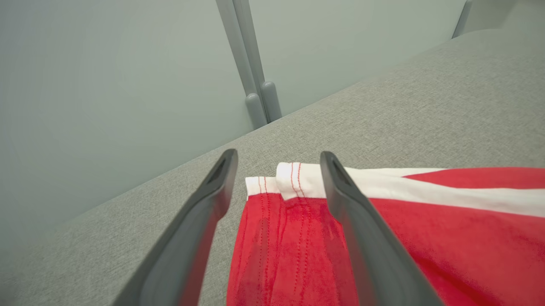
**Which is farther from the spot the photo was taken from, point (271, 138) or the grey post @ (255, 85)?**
I think the grey post @ (255, 85).

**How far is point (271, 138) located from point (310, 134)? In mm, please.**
Somewhere around 42 millimeters.

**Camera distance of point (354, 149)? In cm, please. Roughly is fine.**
Around 19 centimeters.

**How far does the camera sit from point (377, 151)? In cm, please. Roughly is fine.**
Estimated at 18 centimeters.

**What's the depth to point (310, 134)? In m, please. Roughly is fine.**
0.22 meters.

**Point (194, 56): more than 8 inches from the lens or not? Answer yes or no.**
Yes

